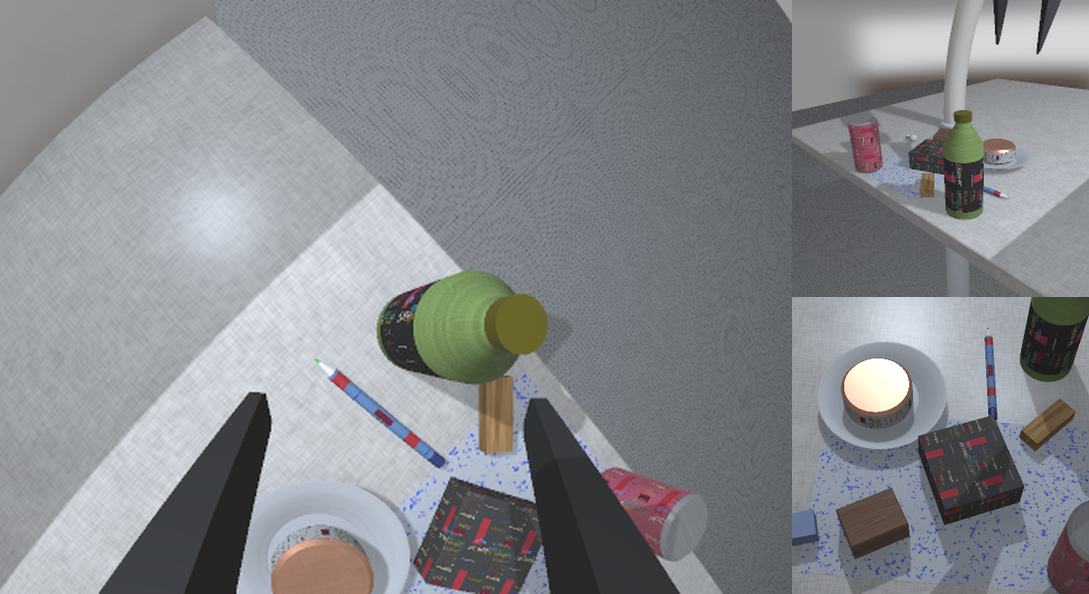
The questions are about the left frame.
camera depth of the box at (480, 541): 35.0cm
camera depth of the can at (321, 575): 31.7cm
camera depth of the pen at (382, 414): 37.2cm
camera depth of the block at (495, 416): 38.8cm
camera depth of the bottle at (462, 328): 24.5cm
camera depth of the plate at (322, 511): 35.7cm
